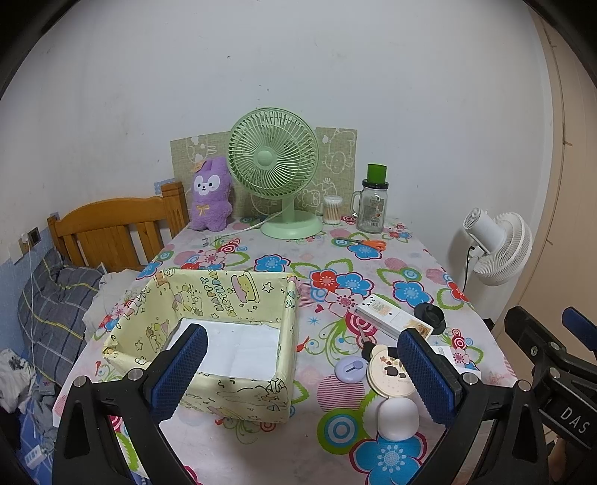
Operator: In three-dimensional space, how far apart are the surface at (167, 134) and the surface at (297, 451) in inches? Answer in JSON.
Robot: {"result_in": 34.0}
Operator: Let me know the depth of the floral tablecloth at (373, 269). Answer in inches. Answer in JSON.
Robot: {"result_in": 18.5}
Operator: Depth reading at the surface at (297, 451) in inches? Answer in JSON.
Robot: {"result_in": 7.0}
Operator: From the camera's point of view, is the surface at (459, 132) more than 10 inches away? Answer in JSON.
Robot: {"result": true}
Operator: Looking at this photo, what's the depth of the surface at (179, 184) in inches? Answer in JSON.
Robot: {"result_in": 25.8}
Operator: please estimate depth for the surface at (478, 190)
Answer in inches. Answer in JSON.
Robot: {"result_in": 26.8}
